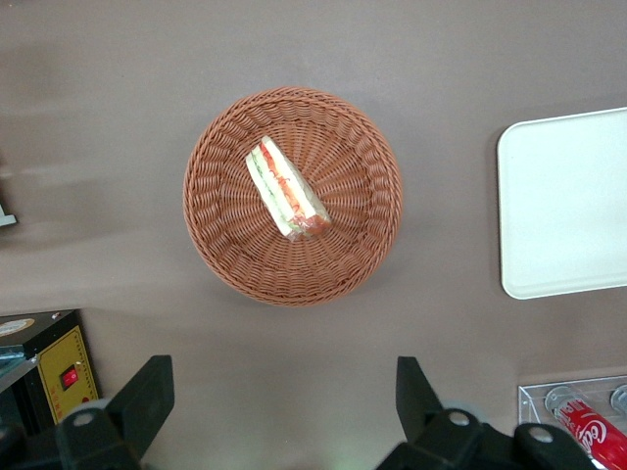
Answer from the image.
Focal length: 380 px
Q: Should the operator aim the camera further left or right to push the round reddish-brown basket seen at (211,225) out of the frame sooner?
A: right
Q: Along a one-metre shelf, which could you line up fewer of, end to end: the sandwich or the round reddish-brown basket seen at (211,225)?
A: the round reddish-brown basket
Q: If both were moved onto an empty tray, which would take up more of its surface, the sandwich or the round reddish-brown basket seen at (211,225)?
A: the round reddish-brown basket
